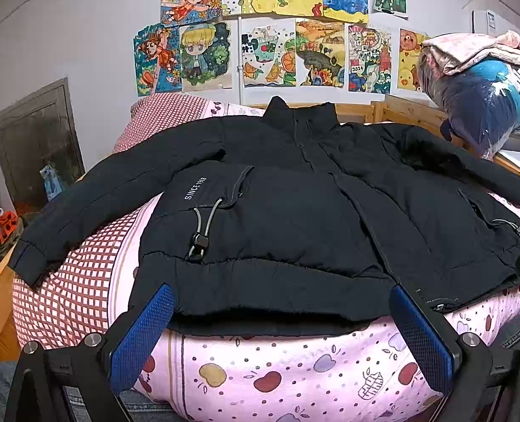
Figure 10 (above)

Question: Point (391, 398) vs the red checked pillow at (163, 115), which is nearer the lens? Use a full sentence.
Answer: Looking at point (391, 398) and the red checked pillow at (163, 115), what sits nearer the lens is point (391, 398).

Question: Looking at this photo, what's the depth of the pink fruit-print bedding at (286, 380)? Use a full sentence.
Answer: Seen from the camera, the pink fruit-print bedding at (286, 380) lies at a depth of 16.4 centimetres.

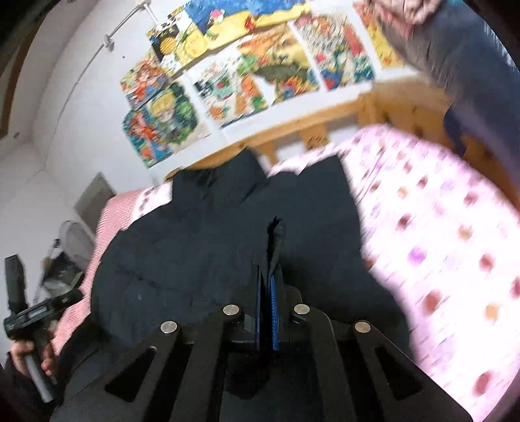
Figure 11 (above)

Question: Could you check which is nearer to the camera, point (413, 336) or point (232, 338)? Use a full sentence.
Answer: Of the two, point (413, 336) and point (232, 338), the one nearest the camera is point (232, 338).

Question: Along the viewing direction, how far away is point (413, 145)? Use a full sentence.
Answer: The camera sees point (413, 145) at a depth of 27.4 centimetres.

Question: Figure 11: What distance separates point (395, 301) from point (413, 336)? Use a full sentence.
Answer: Going straight from point (395, 301) to point (413, 336) covers 4.2 centimetres.

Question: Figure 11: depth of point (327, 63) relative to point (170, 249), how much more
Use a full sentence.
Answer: The range offset of point (327, 63) beyond point (170, 249) is 27.9 centimetres.

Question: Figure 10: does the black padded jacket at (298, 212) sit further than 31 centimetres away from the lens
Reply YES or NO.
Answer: NO

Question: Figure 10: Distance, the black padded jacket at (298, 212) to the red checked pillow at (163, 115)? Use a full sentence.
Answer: The black padded jacket at (298, 212) and the red checked pillow at (163, 115) sit about 53.8 centimetres from each other.

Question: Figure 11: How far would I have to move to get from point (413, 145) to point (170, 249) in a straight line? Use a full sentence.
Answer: Point (170, 249) lies at a distance from point (413, 145) of about 49.9 centimetres.

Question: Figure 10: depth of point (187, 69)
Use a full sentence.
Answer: The distance from the camera to point (187, 69) is 110.0 centimetres.

